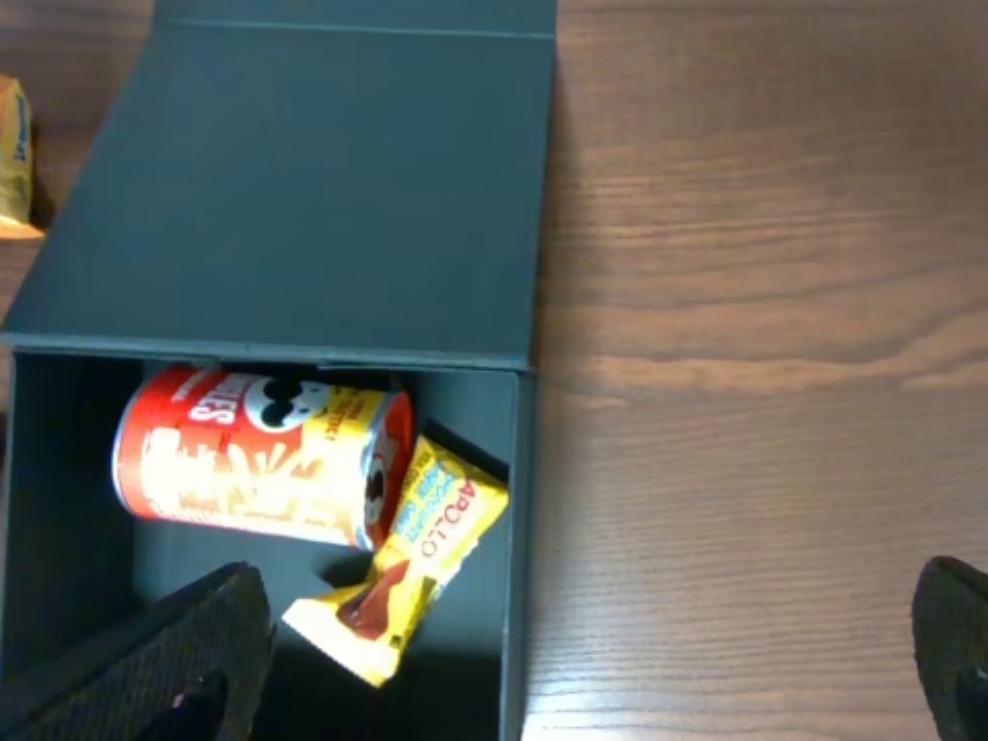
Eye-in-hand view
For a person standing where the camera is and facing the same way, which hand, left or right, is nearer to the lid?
Left
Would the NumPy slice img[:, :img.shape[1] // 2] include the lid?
Yes
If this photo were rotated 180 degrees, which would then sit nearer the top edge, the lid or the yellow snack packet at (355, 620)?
The yellow snack packet
